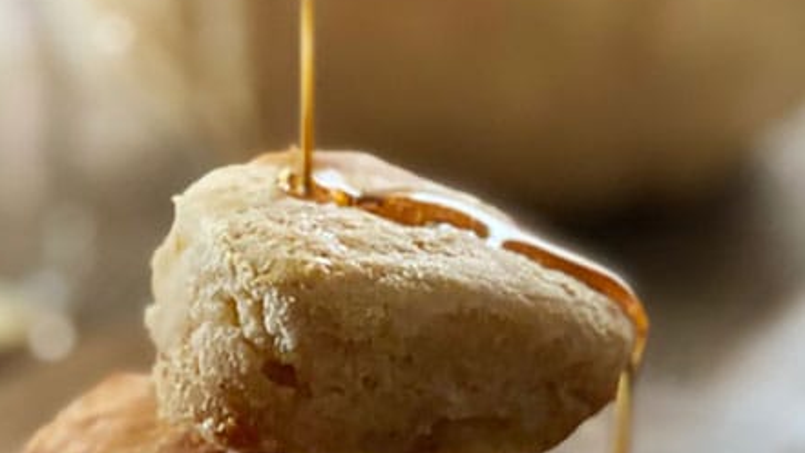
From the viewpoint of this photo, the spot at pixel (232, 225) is 308 mm away.
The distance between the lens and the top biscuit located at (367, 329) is 298 mm.
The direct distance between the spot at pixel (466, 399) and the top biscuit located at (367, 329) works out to 16 mm.
